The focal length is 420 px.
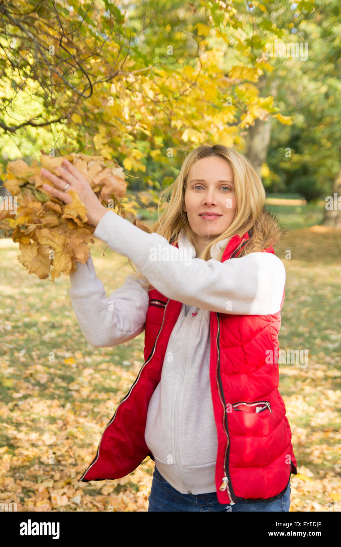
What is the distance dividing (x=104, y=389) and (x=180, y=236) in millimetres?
3535

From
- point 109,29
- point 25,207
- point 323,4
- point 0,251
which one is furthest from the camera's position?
point 0,251

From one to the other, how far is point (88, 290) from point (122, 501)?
95.4 inches

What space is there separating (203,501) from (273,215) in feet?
4.18

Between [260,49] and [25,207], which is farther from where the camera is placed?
[260,49]

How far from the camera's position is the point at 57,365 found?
560 centimetres

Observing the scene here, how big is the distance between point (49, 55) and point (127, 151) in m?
0.88

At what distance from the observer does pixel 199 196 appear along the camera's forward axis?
190cm

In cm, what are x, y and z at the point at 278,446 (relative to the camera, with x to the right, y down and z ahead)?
(42, 68, 165)

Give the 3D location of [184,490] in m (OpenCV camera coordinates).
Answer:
(0.06, 0.89, 1.72)

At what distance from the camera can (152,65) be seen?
2.77m

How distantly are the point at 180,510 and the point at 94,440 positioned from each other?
2.46 m

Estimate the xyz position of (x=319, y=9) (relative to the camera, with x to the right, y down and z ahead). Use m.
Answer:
(3.04, -5.39, 8.60)

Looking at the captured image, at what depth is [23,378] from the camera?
5.07m

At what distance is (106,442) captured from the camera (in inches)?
72.1

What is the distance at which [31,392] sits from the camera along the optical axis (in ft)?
15.6

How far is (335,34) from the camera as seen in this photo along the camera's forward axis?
1058cm

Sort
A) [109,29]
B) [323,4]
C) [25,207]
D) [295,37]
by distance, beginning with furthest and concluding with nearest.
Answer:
1. [295,37]
2. [323,4]
3. [109,29]
4. [25,207]

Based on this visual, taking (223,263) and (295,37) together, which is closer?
(223,263)

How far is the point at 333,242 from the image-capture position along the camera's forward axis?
1638 cm

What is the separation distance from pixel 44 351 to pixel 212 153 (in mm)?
4781

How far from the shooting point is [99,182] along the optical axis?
1.47 metres

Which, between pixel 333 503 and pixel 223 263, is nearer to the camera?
pixel 223 263
